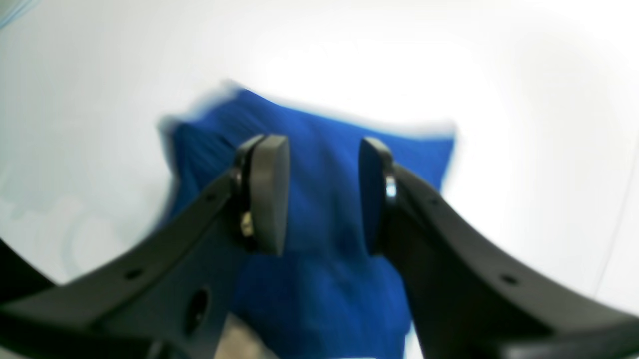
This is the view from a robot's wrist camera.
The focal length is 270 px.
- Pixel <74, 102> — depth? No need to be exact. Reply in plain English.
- The estimated depth of pixel <74, 102> from the camera is 28 cm.
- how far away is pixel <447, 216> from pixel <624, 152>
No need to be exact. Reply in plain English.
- Measured in 3D, the distance from pixel <624, 152> to pixel <447, 216> is 26 cm.
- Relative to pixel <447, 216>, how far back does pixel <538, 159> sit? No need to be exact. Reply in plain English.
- Pixel <538, 159> sits deeper in the scene than pixel <447, 216>, by 15 cm.
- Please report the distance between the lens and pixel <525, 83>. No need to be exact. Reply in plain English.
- Pixel <525, 83> sits 23 cm from the camera.
